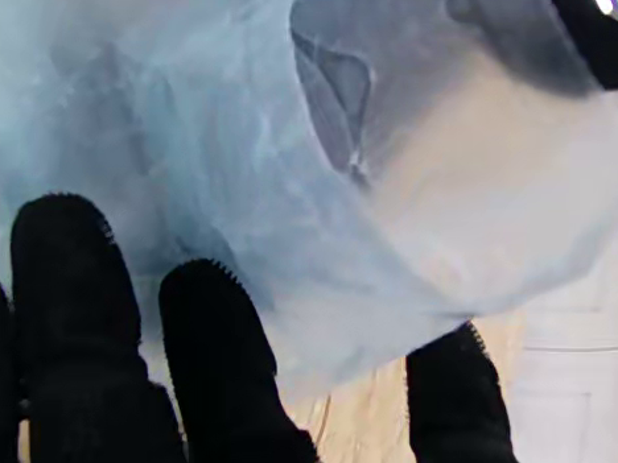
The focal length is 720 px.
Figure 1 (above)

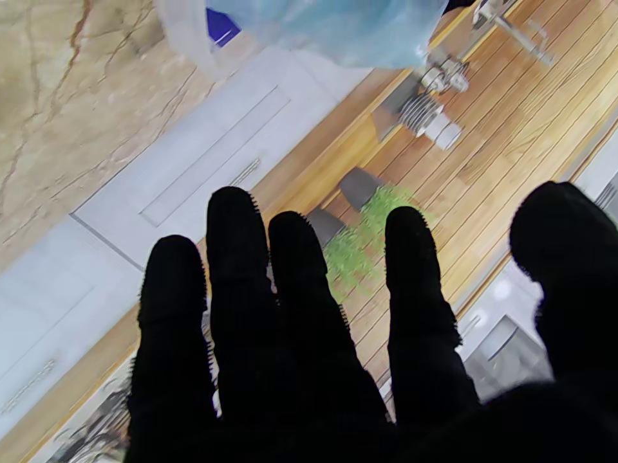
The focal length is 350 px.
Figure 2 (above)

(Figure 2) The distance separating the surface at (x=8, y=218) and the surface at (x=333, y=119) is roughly 38.6 centimetres.
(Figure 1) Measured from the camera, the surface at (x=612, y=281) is 68.4 centimetres away.
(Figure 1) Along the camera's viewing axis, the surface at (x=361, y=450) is 35.9 centimetres out.
